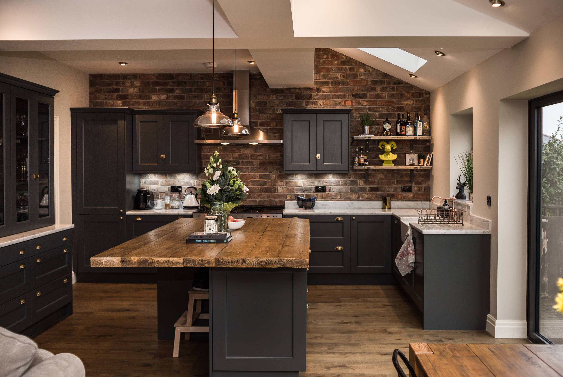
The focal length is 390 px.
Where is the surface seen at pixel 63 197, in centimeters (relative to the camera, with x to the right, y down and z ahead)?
(-272, 12, 492)

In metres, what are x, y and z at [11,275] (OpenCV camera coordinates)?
(-2.13, 0.69, 3.12)

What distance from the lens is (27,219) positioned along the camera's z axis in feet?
11.5

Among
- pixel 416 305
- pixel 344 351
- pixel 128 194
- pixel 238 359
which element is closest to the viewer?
pixel 238 359

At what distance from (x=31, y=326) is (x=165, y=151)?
2537 millimetres

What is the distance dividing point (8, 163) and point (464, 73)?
4.35 m

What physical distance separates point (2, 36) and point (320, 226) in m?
3.67

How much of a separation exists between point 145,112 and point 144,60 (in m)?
0.65

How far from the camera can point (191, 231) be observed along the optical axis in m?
3.24

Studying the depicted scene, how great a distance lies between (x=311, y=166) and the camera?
5168mm

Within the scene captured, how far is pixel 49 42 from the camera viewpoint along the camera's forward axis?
3213 millimetres

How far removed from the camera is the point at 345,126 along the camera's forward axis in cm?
510

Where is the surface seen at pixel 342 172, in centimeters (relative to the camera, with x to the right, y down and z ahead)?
(80, -21, 515)

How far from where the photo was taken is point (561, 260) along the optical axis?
2.89 meters

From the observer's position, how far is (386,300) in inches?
171

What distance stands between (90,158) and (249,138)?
2.04 metres

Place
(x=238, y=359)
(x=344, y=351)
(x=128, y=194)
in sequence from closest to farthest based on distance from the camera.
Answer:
1. (x=238, y=359)
2. (x=344, y=351)
3. (x=128, y=194)

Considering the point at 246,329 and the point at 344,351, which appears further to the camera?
the point at 344,351

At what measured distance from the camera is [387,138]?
5.10 meters

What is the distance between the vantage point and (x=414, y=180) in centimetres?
539

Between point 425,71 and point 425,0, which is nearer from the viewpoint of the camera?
point 425,0

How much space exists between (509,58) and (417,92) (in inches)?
83.2

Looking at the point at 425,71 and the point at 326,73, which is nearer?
the point at 425,71
